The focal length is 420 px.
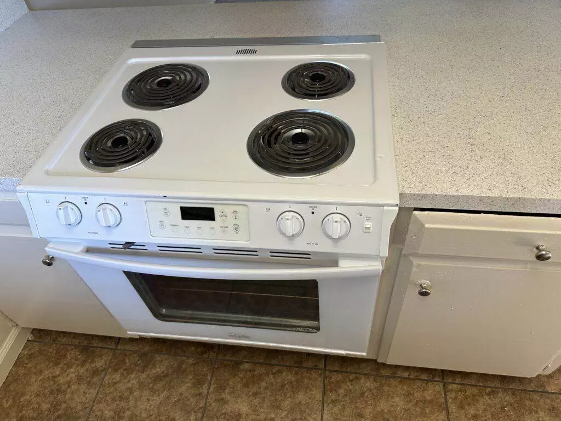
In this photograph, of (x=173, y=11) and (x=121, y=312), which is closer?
(x=121, y=312)

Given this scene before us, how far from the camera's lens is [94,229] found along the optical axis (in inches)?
32.4

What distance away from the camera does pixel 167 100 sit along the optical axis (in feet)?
3.17

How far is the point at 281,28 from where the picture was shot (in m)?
1.21

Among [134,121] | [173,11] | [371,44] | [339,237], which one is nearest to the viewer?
[339,237]

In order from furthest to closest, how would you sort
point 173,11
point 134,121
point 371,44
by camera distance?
point 173,11 → point 371,44 → point 134,121

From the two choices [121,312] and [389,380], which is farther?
[389,380]

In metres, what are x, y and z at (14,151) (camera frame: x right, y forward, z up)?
(-0.56, 0.88, 0.13)

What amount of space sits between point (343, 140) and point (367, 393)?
93 cm

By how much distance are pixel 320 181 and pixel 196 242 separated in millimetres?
264

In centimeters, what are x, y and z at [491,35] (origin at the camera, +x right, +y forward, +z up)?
(56, 112, 47)

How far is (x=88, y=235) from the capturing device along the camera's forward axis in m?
0.84

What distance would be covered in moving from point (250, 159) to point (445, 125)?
40cm

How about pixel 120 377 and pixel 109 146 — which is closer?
pixel 109 146

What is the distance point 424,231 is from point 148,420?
3.57 feet

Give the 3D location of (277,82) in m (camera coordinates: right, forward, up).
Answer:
(-0.01, 1.00, 0.31)

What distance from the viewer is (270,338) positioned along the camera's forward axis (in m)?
1.15

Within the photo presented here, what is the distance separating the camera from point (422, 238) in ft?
2.68

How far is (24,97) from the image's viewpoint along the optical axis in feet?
3.40

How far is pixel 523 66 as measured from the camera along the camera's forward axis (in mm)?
996

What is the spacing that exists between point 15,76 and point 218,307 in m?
0.82

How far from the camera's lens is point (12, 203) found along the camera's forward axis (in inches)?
35.0

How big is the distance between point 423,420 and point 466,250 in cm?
74
